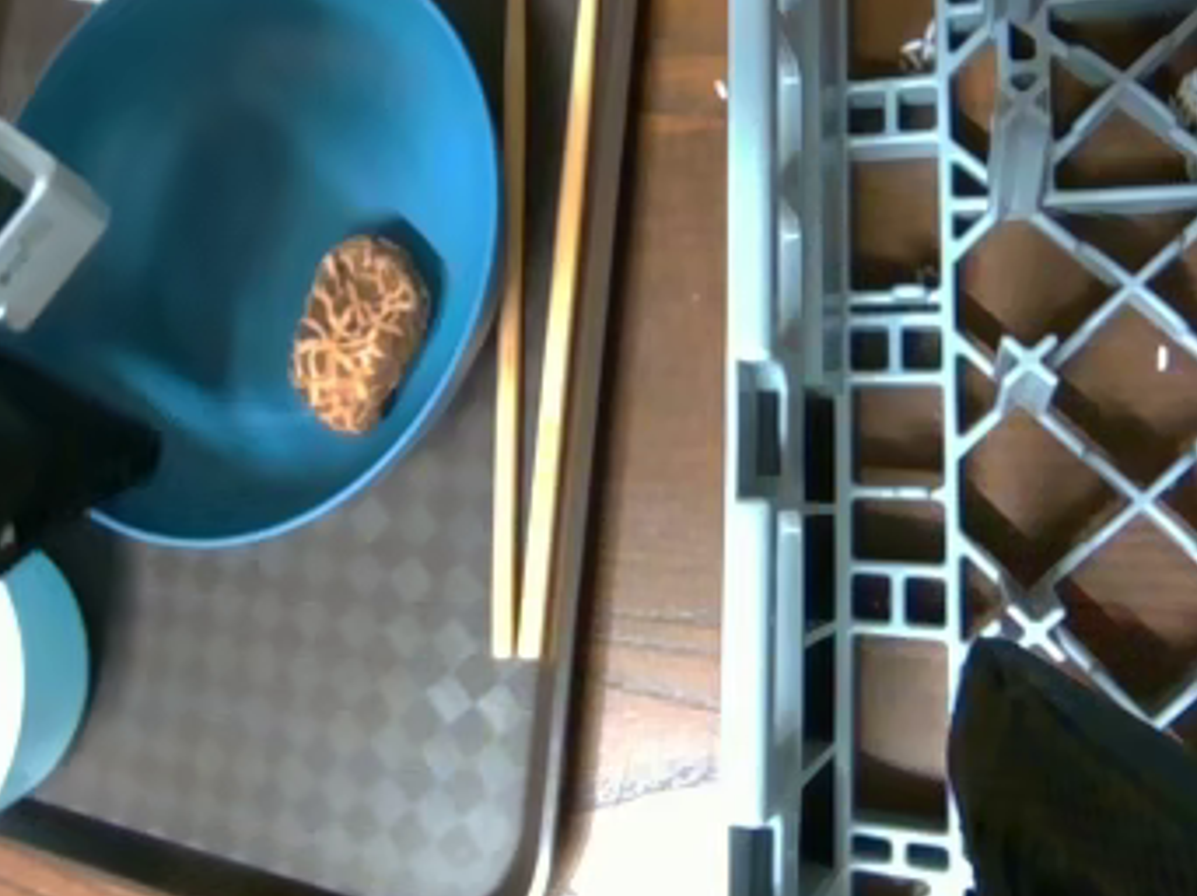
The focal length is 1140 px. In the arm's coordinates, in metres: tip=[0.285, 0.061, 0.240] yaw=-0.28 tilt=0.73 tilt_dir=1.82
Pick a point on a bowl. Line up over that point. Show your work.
Bowl: pixel (260, 106)
Where the gripper would land: (792, 619)
Gap right in the image ≈ -0.195 m
Gap up in the image ≈ 0.173 m
Image right, in the arm's axes = (cos(yaw), sin(yaw)) = (cos(-0.28), sin(-0.28)) = (0.961, -0.276)
Image up, in the arm's axes = (-sin(yaw), cos(yaw)) = (0.276, 0.961)
Move = gap right × image right + gap up × image up = -0.195 × (0.961, -0.276) + 0.173 × (0.276, 0.961) = (-0.140, 0.220) m
Target = tip + move = (0.285, 0.061) + (-0.140, 0.220) = (0.145, 0.281) m
Distance to move = √((-0.140)² + 0.220²) = 0.261 m
Already lined up (within 0.02 m)? 0.261 ≥ 0.02, so no
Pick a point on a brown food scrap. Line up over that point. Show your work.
Brown food scrap: pixel (362, 327)
Where the gripper would land: (792, 619)
Gap right in the image ≈ -0.139 m
Gap up in the image ≈ 0.083 m
Image right, in the arm's axes = (cos(yaw), sin(yaw)) = (cos(-0.28), sin(-0.28)) = (0.961, -0.276)
Image up, in the arm's axes = (-sin(yaw), cos(yaw)) = (0.276, 0.961)
Move = gap right × image right + gap up × image up = -0.139 × (0.961, -0.276) + 0.083 × (0.276, 0.961) = (-0.111, 0.118) m
Target = tip + move = (0.285, 0.061) + (-0.111, 0.118) = (0.174, 0.179) m
Distance to move = √((-0.111)² + 0.118²) = 0.162 m
Already lined up (within 0.02 m)? 0.162 ≥ 0.02, so no
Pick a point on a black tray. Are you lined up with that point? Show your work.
Black tray: pixel (309, 782)
Where the gripper would land: (792, 619)
Gap right in the image ≈ -0.173 m
Gap up in the image ≈ -0.064 m
Image right, in the arm's axes = (cos(yaw), sin(yaw)) = (cos(-0.28), sin(-0.28)) = (0.961, -0.276)
Image up, in the arm's axes = (-sin(yaw), cos(yaw)) = (0.276, 0.961)
Move = gap right × image right + gap up × image up = -0.173 × (0.961, -0.276) + (-0.064) × (0.276, 0.961) = (-0.184, -0.014) m
Target = tip + move = (0.285, 0.061) + (-0.184, -0.014) = (0.101, 0.047) m
Distance to move = √((-0.184)² + (-0.014)²) = 0.185 m
Lined up (within 0.02 m)? 0.185 ≥ 0.02, so no
